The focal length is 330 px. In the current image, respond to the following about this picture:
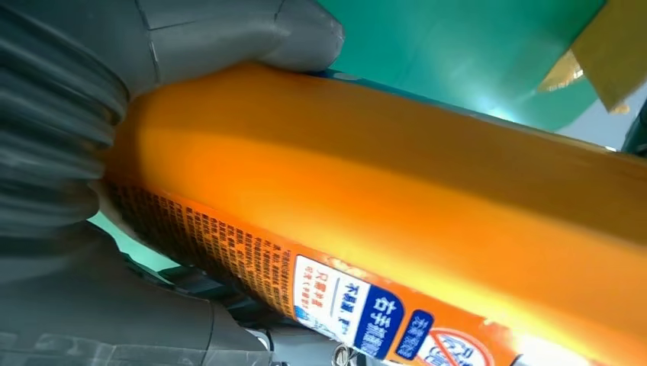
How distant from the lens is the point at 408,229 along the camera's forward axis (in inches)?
2.64

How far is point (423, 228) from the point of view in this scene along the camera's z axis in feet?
0.218

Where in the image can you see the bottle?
(397,198)
